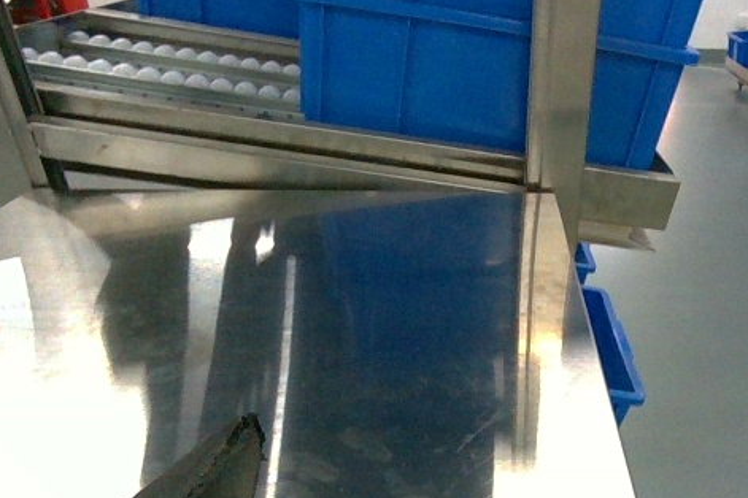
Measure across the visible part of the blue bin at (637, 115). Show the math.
Physical span ≈ 14.8 cm
Edges: (630, 167), (648, 45)
Apparent span = √((648 − 630)² + (167 − 45)²) = 123 px
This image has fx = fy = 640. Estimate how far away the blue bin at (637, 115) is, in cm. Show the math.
Distance = focal length × physical span ÷ apparent span = 640 × 14.8 ÷ 123 = 77.0 cm
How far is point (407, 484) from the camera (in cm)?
36.1
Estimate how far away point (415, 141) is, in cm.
76.8
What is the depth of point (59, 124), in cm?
73.0
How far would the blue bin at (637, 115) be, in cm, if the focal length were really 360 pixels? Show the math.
Distance = focal length × physical span ÷ apparent span = 360 × 14.8 ÷ 123 = 43.3 cm
